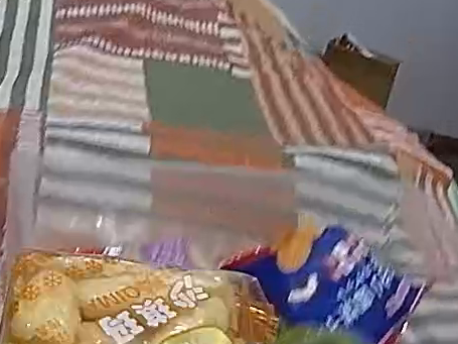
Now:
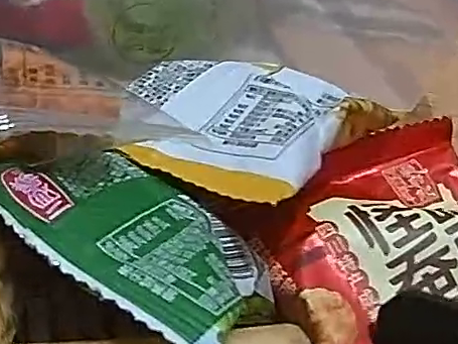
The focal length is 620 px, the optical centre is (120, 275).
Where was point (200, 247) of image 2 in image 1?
out of view
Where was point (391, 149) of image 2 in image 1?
out of view
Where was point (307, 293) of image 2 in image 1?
out of view
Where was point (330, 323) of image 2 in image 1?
out of view
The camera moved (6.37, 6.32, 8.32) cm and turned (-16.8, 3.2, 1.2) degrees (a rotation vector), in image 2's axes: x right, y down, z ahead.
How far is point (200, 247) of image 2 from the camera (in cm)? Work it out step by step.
Match in image 1: out of view, so can't triangulate
Estimated depth ≈ 11.1 cm
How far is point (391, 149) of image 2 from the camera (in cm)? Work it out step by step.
Match in image 1: out of view, so can't triangulate
Estimated depth ≈ 17.1 cm
